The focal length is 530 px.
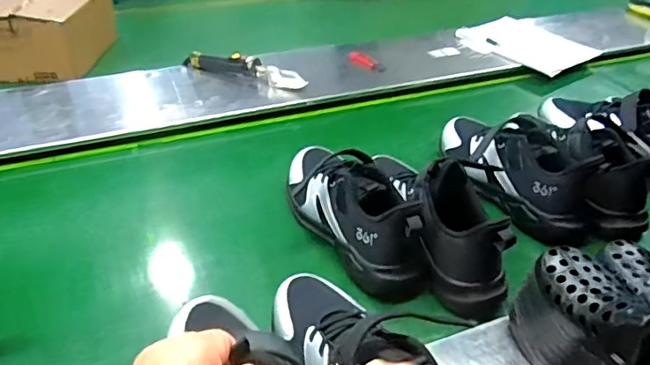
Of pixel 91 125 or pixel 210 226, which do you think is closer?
pixel 210 226

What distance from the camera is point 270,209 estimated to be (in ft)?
2.60

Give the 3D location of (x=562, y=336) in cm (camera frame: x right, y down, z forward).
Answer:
(20.8, 13.5, 46.7)

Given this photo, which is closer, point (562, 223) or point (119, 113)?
point (562, 223)

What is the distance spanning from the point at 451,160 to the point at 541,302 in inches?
7.97

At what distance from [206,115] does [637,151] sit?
0.74m

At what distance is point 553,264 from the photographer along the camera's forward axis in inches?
18.79

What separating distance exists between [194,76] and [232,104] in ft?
0.42

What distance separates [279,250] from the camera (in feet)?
2.38

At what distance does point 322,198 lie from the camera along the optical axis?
2.319 ft

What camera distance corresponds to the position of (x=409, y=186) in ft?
2.26

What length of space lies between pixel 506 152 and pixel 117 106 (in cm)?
69.6

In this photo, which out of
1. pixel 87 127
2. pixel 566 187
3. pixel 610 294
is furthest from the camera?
pixel 87 127

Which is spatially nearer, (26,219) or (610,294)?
(610,294)

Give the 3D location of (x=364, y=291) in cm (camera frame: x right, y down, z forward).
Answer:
(4.8, 13.3, 64.6)

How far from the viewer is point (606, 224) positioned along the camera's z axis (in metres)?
0.72

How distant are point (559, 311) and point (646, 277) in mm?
113

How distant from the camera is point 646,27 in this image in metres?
1.45

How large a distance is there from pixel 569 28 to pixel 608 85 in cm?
19.0

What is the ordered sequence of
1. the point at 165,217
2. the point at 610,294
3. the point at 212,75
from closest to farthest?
1. the point at 610,294
2. the point at 165,217
3. the point at 212,75

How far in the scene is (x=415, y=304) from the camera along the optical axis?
2.095 feet

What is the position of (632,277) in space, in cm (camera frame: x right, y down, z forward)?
(29.6, 9.1, 51.4)

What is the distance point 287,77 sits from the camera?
1.03m
